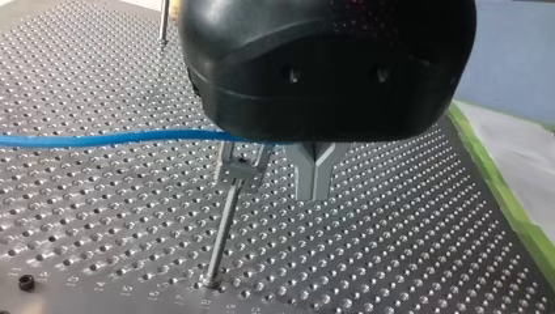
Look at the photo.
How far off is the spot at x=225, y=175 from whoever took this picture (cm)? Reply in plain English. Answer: Relative to the camera, the spot at x=225, y=175 sits at a depth of 25.9 centimeters.
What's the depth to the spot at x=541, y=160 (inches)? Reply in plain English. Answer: The spot at x=541, y=160 is at a depth of 29.6 inches.
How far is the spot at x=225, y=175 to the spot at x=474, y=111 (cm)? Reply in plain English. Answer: Taking depth into account, the spot at x=225, y=175 and the spot at x=474, y=111 are 77.5 centimeters apart.
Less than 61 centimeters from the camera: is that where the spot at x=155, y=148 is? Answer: Yes.
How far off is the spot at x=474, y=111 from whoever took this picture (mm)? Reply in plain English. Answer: In camera coordinates, the spot at x=474, y=111 has a depth of 872 millimeters.
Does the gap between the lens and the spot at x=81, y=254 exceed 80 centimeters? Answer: No.
